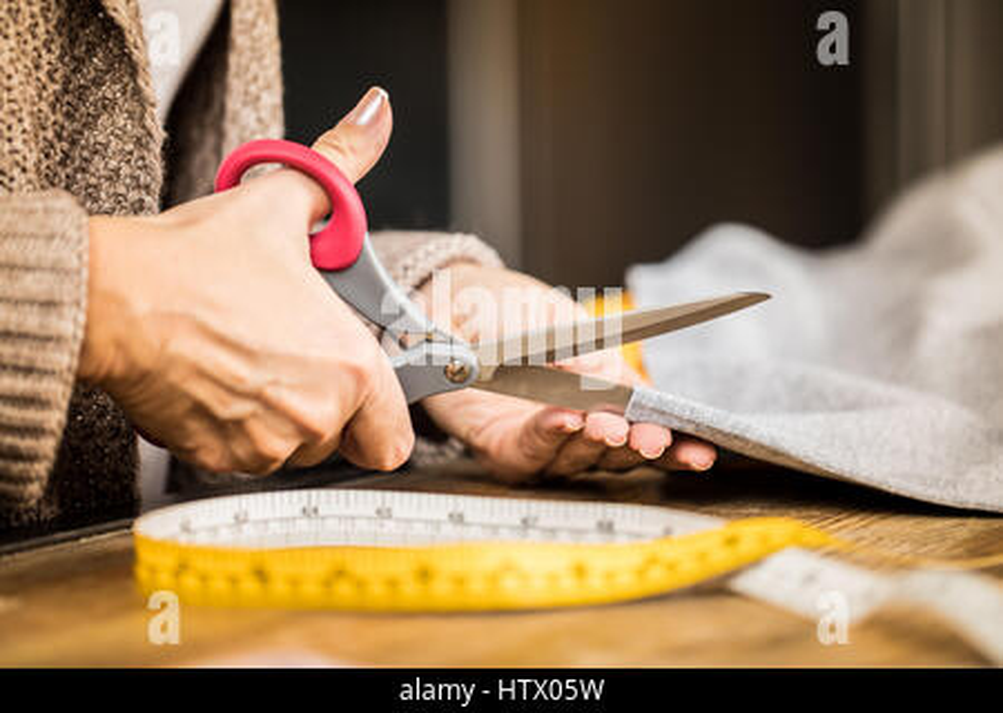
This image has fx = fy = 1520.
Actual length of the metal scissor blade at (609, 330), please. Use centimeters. 10.3 centimeters
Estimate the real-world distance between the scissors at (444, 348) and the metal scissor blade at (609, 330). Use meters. 0.058 meters
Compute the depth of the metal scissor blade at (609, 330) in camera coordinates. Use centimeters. 53.3 centimeters
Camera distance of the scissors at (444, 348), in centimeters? 52.6 centimeters
